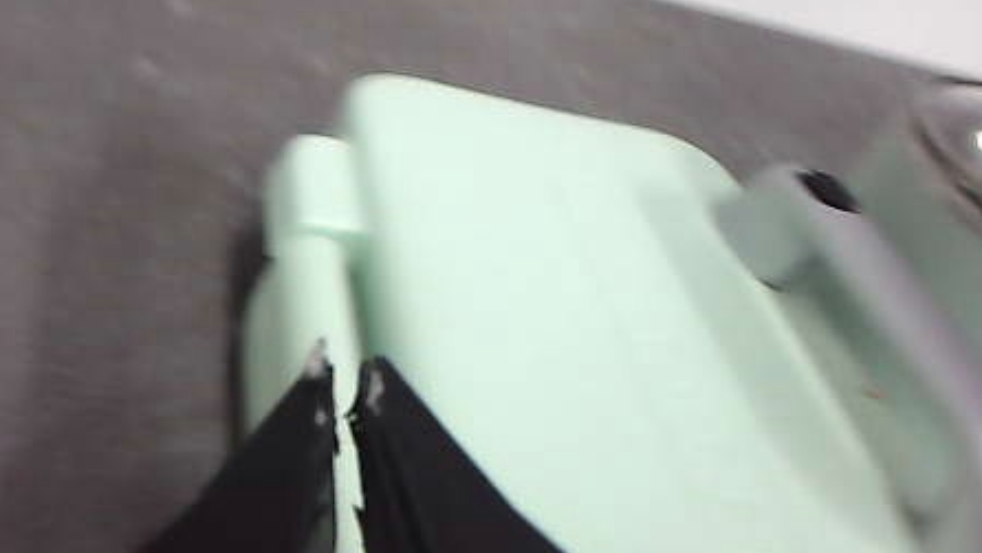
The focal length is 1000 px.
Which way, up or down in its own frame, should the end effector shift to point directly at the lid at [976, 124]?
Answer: Move down.
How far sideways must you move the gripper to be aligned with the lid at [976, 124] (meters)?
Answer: Should be 0.250 meters right.
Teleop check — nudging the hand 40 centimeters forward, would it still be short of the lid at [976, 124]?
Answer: no
